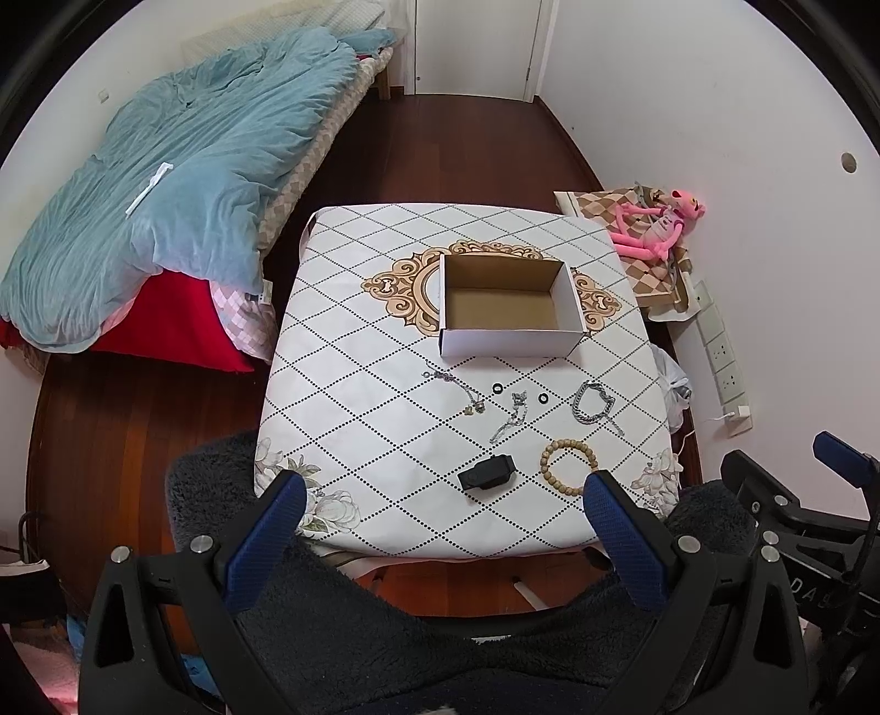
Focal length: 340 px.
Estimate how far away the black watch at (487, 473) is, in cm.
36.3
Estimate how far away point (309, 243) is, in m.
0.53
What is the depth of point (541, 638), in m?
0.27
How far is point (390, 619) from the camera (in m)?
0.28
